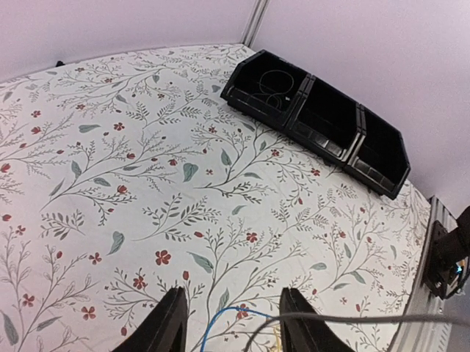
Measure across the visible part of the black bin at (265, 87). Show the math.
Real size ≈ 11.8 cm
Opposite edges: (234, 71), (297, 103)
Apparent size = √((297 − 234)² + (103 − 71)²) = 71 px
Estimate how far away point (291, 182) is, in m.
0.36
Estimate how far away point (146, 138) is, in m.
0.33
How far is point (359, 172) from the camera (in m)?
0.39
